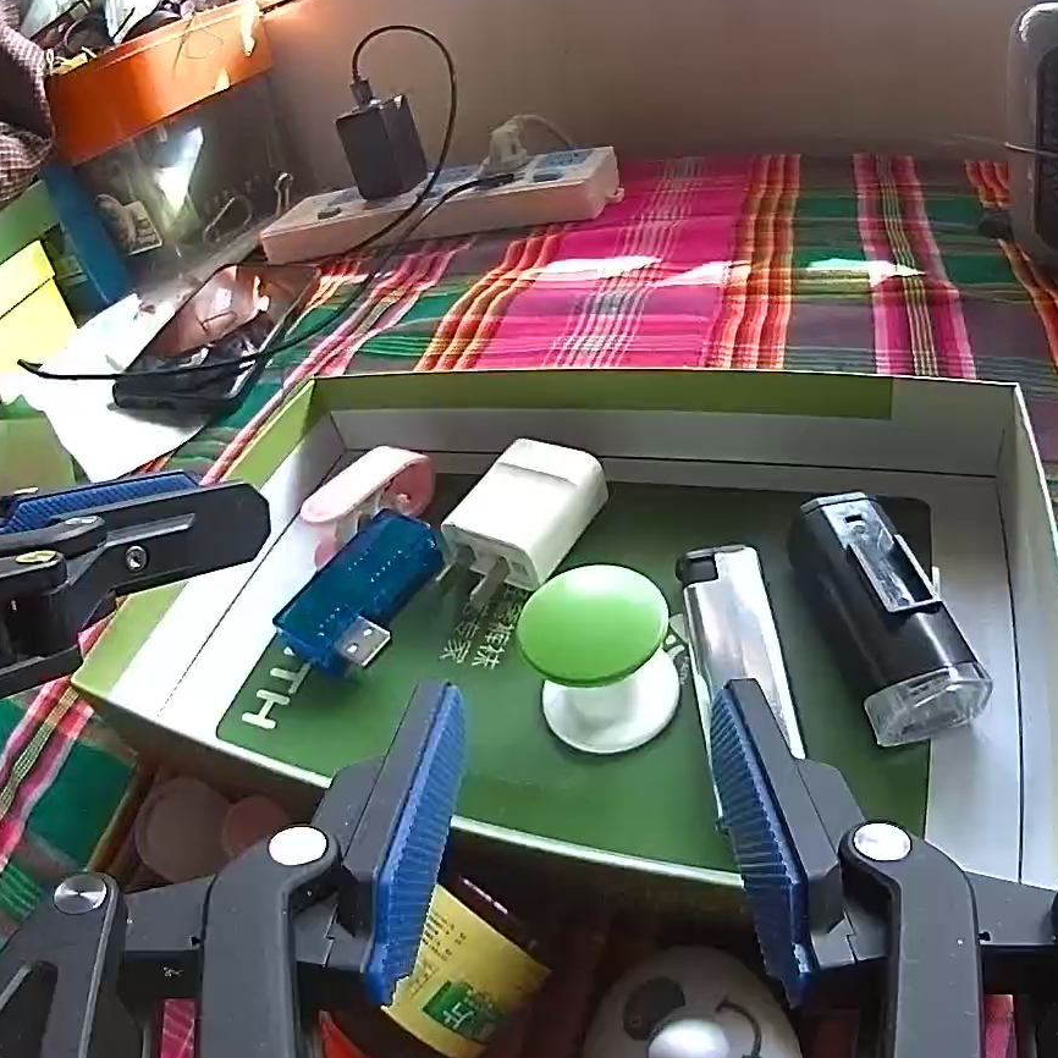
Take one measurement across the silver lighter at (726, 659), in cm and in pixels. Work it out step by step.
Physical size: about 2.1 cm
Endpoints: (696, 666), (780, 647)
Size in pixels = sqrt((780 - 696)^2 + (666 - 647)^2) = 86 px
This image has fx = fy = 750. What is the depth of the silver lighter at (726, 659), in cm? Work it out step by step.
Distance = focal length * physical size / size in pixels = 750 * 2.1 / 86 = 18.3 cm
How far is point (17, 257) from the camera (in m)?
0.46
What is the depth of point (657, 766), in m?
0.17
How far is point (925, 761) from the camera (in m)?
0.15
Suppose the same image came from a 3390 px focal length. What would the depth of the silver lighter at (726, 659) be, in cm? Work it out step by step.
Distance = focal length * physical size / size in pixels = 3390 * 2.1 / 86 = 82.8 cm
